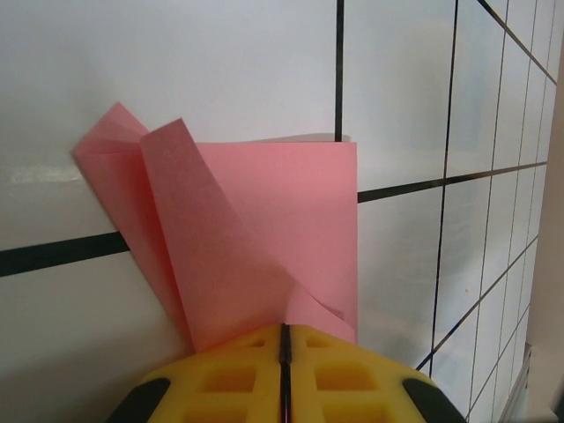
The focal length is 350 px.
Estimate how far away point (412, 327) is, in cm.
17.6
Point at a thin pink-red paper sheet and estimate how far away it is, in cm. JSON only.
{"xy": [238, 231], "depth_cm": 7.6}
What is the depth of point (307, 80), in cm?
9.7
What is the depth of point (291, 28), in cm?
9.0
